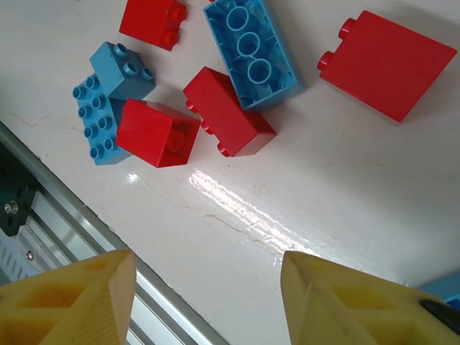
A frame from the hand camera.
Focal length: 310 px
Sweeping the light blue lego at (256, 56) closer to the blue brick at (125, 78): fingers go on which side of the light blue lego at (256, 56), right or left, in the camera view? right
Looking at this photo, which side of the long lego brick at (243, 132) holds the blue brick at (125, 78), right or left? left
